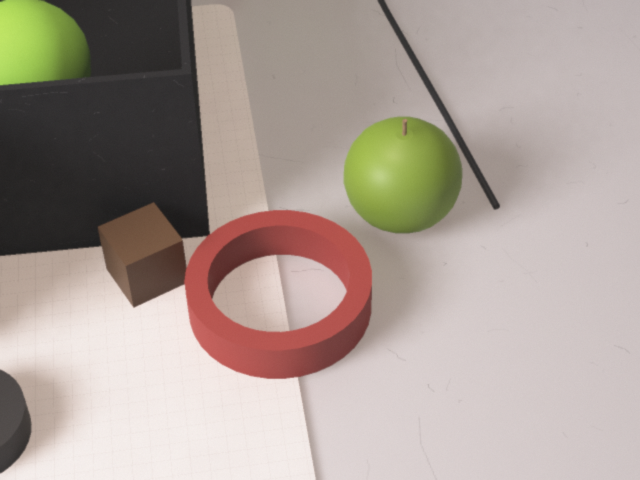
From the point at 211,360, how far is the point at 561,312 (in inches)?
7.55

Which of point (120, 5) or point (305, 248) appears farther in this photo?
point (120, 5)

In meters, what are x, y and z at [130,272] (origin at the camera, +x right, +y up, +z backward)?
(-0.101, -0.017, -0.685)

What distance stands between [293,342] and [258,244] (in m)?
0.085

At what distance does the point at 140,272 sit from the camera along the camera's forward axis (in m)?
0.689

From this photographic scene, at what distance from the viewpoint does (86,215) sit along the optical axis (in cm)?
71.8

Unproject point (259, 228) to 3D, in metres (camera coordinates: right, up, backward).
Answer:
(-0.034, 0.006, -0.712)

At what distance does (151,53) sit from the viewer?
853mm

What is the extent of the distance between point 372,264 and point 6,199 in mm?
206

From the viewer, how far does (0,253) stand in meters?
0.732

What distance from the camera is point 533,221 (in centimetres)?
74.8

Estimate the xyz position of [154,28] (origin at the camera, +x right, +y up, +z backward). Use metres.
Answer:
(-0.112, 0.143, -0.871)

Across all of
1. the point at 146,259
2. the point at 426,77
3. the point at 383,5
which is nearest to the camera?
the point at 146,259

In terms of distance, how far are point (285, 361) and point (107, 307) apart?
11.2cm

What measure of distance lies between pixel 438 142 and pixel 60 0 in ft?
1.075

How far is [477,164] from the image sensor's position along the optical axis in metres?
0.782

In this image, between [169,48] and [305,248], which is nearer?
[305,248]

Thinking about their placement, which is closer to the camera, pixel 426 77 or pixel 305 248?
pixel 305 248

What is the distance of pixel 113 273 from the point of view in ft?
2.340

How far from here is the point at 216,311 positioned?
67.1 centimetres

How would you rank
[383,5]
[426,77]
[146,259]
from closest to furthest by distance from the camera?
1. [146,259]
2. [426,77]
3. [383,5]

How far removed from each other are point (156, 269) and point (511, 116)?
25.7 centimetres

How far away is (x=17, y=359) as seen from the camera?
0.682m
